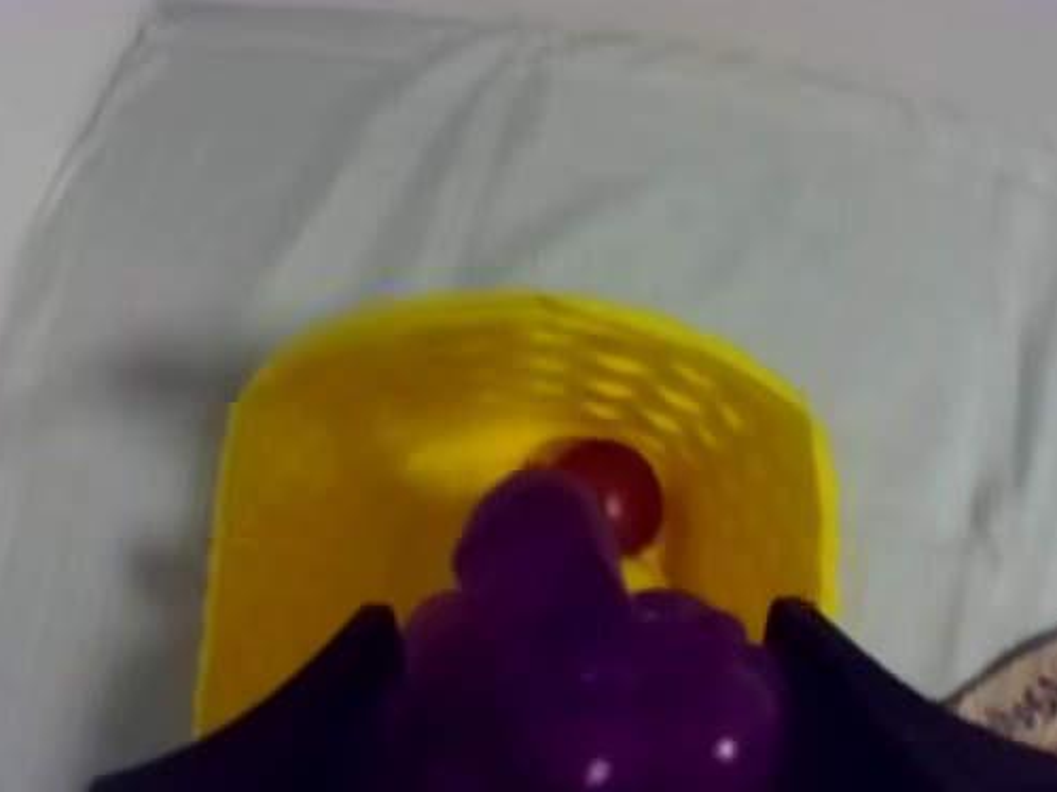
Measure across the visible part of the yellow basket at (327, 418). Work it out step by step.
Real span ≈ 19.5 cm
Opposite edges: (214, 531), (822, 426)
Span in the image = sqrt((822 - 214)^2 + (531 - 426)^2) = 617 px
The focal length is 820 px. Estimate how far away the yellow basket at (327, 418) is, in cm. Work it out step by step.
Depth = focal length * real span / span in the image = 820 * 19.5 / 617 = 25.9 cm
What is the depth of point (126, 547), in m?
0.35
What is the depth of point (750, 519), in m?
0.29
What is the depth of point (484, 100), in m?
0.41
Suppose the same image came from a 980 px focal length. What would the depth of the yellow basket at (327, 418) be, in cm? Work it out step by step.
Depth = focal length * real span / span in the image = 980 * 19.5 / 617 = 31.0 cm
